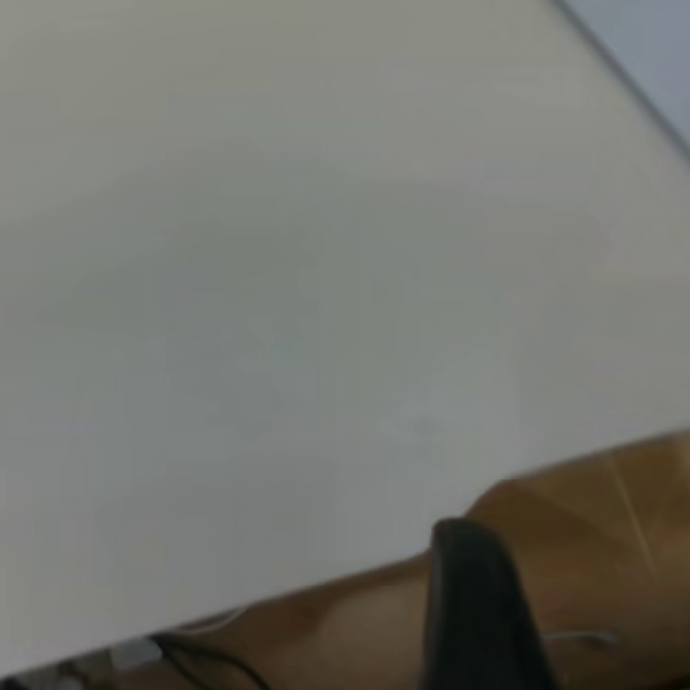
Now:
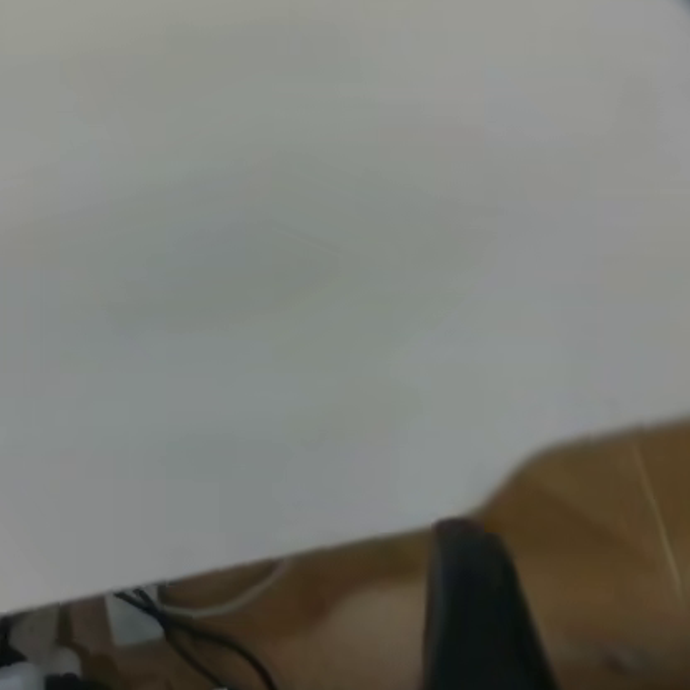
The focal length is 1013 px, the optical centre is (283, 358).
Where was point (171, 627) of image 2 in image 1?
[169, 648]
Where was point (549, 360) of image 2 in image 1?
[498, 398]
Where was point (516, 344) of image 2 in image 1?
[467, 385]
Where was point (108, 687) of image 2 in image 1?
out of view
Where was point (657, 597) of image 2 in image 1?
[632, 578]
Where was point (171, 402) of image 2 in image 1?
[156, 463]
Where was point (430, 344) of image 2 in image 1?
[389, 390]
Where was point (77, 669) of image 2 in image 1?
out of view
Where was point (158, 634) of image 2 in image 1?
[157, 655]
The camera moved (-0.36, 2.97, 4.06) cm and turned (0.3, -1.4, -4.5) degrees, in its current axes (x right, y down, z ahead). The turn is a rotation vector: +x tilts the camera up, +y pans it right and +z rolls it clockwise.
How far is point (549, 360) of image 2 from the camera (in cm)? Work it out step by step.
In image 1: (498, 398)
Lens distortion: small
Without the rotation = (498, 398) rotated by (-0.3, 1.4, 4.5) degrees = (520, 421)
Disparity in y = 421 - 360 = 61 px
Pixels from centre = 421 - 358 = 63 px
Depth = (focal length × move down - pixels from centre × move ahead) / disparity = (1013 × 2.97 - 63 × 4.06) / 61 = (3008.61 - 255.78) / 61 = 2752.83 / 61 = 45.1 cm
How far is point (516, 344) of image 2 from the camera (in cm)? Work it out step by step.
In image 1: (467, 385)
Lens distortion: small
Without the rotation = (467, 385) rotated by (-0.3, 1.4, 4.5) degrees = (490, 406)
Disparity in y = 406 - 344 = 62 px
Pixels from centre = 406 - 358 = 48 px
Depth = (focal length × move down - pixels from centre × move ahead) / disparity = (1013 × 2.97 - 48 × 4.06) / 62 = (3008.61 - 194.88) / 62 = 2813.73 / 62 = 45.4 cm
